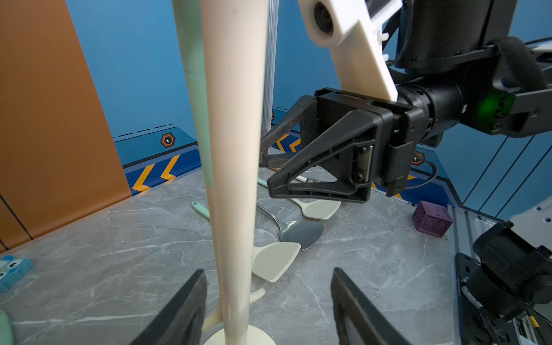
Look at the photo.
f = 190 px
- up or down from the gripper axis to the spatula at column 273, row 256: Down.
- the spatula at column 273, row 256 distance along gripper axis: 22.1 centimeters.
